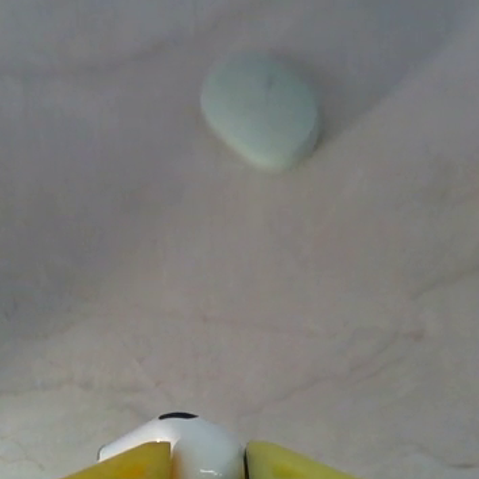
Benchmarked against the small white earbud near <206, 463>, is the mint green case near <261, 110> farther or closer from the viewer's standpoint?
farther

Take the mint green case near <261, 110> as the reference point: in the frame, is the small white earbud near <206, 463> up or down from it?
down

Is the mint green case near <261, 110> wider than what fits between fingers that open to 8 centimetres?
No

